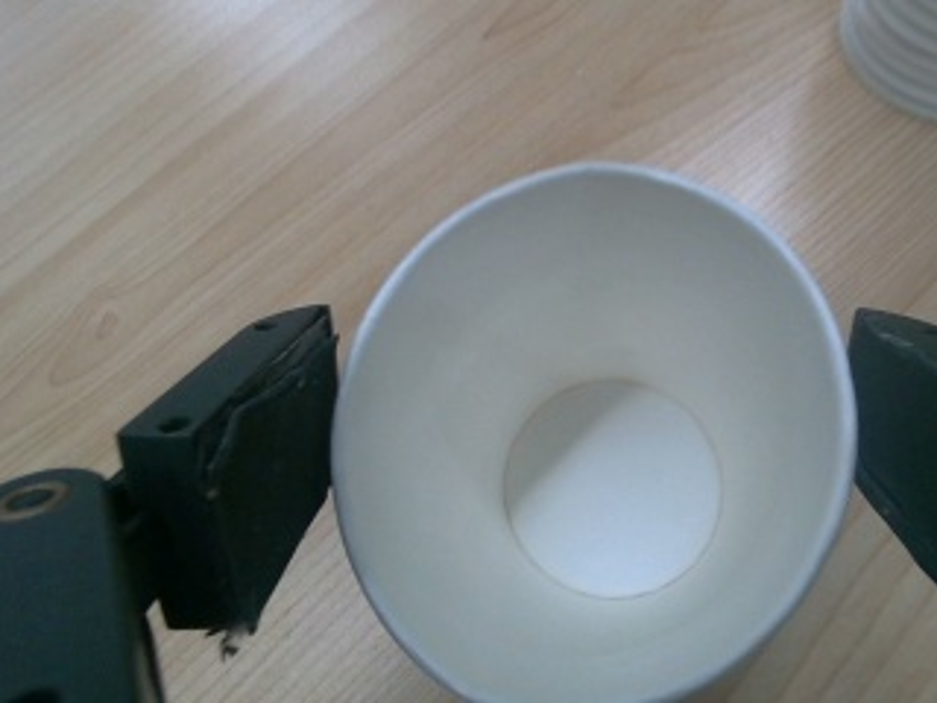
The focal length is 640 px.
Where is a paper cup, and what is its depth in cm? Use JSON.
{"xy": [595, 440], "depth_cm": 15.2}
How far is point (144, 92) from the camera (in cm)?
23.3
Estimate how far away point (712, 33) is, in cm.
20.2
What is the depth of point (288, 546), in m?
0.081
